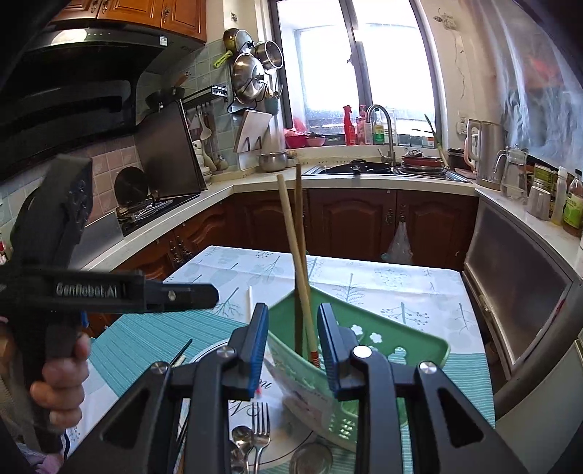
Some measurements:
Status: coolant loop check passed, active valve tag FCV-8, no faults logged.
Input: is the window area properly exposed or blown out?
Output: The window is very bright and mostly blown out.
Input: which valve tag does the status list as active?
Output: The active valve tag is FCV-8.
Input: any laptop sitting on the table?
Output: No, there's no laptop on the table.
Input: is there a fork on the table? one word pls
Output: Yes
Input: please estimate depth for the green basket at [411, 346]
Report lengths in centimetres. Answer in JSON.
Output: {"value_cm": 13.2}
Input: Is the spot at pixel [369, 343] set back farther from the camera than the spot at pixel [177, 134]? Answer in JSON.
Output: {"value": false}
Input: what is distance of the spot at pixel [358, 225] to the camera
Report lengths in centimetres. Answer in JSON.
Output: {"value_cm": 88.4}
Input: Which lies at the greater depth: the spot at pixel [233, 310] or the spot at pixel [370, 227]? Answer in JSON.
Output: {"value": "spot at pixel [370, 227]"}
